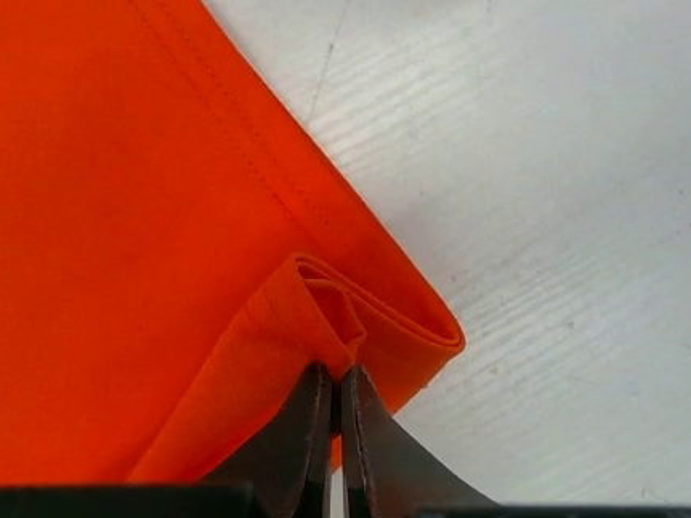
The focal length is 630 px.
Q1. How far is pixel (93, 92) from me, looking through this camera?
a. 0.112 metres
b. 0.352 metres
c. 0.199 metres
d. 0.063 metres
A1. c

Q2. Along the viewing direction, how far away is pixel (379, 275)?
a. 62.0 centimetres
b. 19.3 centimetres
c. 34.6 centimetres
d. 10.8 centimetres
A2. b

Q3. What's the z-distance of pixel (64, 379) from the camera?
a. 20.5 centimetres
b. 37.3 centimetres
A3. a

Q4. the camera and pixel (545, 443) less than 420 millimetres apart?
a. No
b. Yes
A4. b

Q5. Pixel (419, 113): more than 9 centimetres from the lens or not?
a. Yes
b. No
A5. a

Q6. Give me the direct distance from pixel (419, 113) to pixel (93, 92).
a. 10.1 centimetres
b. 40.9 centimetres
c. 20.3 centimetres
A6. a

